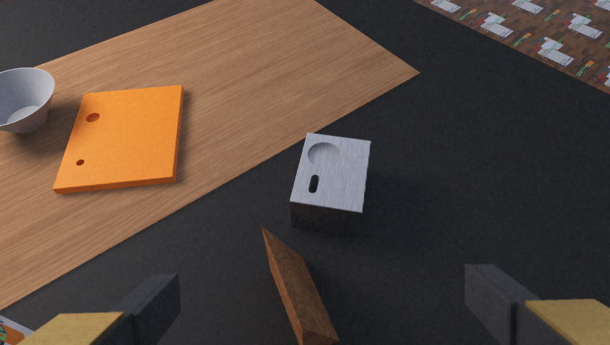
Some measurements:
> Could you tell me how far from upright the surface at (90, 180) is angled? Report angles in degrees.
~90°
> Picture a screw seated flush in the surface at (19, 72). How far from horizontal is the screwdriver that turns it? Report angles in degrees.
~36°
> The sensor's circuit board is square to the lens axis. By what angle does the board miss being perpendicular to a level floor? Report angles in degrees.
~53°
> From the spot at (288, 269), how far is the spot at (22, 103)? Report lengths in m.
~0.398 metres
